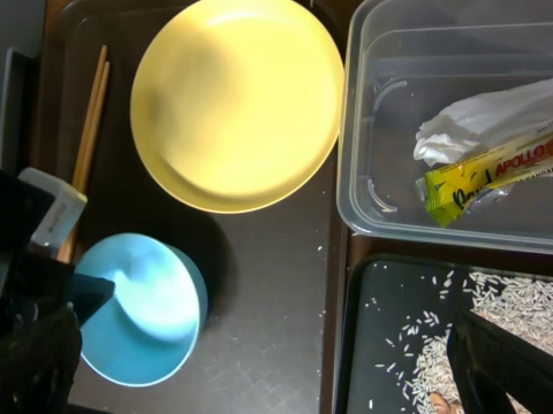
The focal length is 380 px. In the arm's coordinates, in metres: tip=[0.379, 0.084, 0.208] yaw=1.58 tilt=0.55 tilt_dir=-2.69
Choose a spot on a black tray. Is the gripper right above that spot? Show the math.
Black tray: pixel (386, 281)
Where the gripper would land: (327, 265)
Offset right in the picture ≈ 0.045 m
Offset up in the picture ≈ -0.011 m
Picture right, in the arm's axes = (cos(yaw), sin(yaw)) = (cos(1.58), sin(1.58)) = (-0.009, 1.000)
Picture up, in the arm's axes = (-sin(yaw), cos(yaw)) = (-1.000, -0.009)
Move = offset right * picture right + offset up * picture up = 0.045 * (-0.009, 1.000) + (-0.011) * (-1.000, -0.009) = (0.011, 0.045) m
New position = tip + move = (0.379, 0.084) + (0.011, 0.045) = (0.390, 0.129) m
Distance to move = sqrt(0.011^2 + 0.045^2) = 0.046 m
Lined up (within 0.02 m)? 0.046 >= 0.02, so no
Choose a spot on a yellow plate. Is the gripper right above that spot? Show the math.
Yellow plate: pixel (235, 105)
Where the gripper would land: (327, 265)
Offset right in the picture ≈ -0.078 m
Offset up in the picture ≈ 0.136 m
Picture right, in the arm's axes = (cos(yaw), sin(yaw)) = (cos(1.58), sin(1.58)) = (-0.009, 1.000)
Picture up, in the arm's axes = (-sin(yaw), cos(yaw)) = (-1.000, -0.009)
Move = offset right * picture right + offset up * picture up = -0.078 * (-0.009, 1.000) + 0.136 * (-1.000, -0.009) = (-0.135, -0.079) m
New position = tip + move = (0.379, 0.084) + (-0.135, -0.079) = (0.244, 0.005) m
Distance to move = sqrt((-0.135)^2 + (-0.079)^2) = 0.156 m
Lined up (within 0.02 m)? 0.156 >= 0.02, so no
